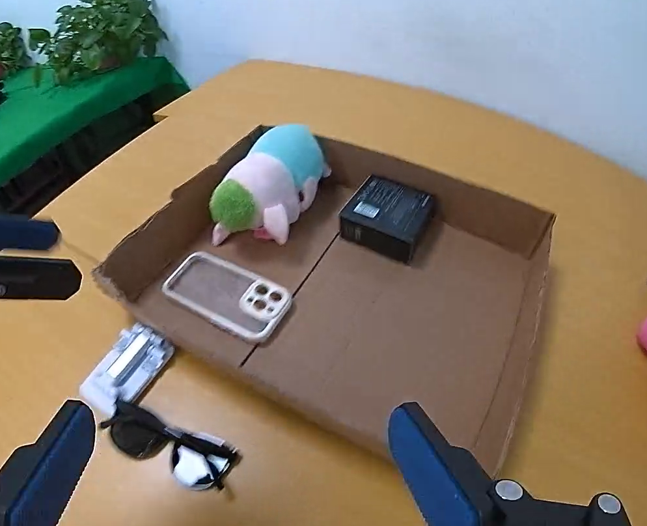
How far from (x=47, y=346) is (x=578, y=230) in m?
0.789

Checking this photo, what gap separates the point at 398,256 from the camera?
48.9 centimetres

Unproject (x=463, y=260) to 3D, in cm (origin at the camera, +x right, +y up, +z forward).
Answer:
(18.4, 0.6, 49.7)

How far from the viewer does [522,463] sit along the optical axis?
12.53 inches

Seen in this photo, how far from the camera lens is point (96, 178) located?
0.649 m

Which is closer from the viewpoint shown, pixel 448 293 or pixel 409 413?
pixel 409 413

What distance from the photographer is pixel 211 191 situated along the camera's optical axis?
509mm

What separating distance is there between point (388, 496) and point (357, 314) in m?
0.199

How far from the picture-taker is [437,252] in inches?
19.87

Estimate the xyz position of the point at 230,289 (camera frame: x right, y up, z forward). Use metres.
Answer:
(-0.110, -0.031, 0.460)

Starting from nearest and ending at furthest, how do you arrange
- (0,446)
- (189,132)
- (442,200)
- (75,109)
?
(0,446) → (442,200) → (189,132) → (75,109)

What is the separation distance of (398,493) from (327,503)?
0.215 feet

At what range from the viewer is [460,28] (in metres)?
0.715

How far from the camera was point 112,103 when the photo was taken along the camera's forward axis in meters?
1.050

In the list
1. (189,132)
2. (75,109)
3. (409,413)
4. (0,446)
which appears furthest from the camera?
(75,109)

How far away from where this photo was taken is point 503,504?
2.73 inches

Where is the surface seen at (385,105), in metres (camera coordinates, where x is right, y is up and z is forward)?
(0.145, 0.337, 0.808)

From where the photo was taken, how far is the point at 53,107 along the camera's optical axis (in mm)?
936

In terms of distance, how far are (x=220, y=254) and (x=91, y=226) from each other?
0.245 metres

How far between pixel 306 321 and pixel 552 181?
533 millimetres

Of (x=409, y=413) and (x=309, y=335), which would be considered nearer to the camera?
(x=409, y=413)

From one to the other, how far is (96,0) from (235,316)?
118.4 cm

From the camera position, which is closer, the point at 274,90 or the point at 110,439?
the point at 110,439
